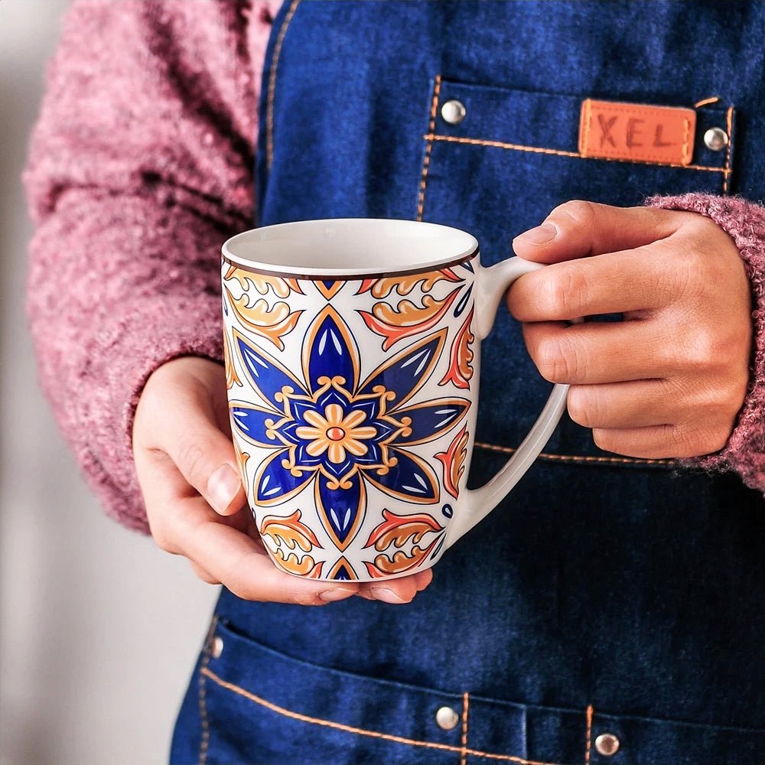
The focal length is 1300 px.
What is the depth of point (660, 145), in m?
0.505
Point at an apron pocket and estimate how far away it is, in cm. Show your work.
Pixel: (515, 197)
Opposite edges: (506, 445), (546, 93)
Size in the image = sqrt((546 - 506)^2 + (445 - 93)^2) = 354 px
Physical size ≈ 13.9 cm
Depth = focal length * physical size / size in the image = 1300 * 13.9 / 354 = 51.0 cm
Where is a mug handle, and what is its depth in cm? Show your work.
Pixel: (540, 428)
Opposite edges: (478, 522), (512, 258)
Size in the image = sqrt((512 - 478)^2 + (522 - 258)^2) = 266 px
Physical size ≈ 8.9 cm
Depth = focal length * physical size / size in the image = 1300 * 8.9 / 266 = 43.5 cm
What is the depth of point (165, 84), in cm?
57.9
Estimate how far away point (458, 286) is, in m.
0.405
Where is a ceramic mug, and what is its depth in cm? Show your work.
Pixel: (362, 390)
Opposite edges: (350, 219), (375, 577)
Size in the image = sqrt((375 - 350)^2 + (577 - 219)^2) = 359 px
Physical size ≈ 11.4 cm
Depth = focal length * physical size / size in the image = 1300 * 11.4 / 359 = 41.3 cm
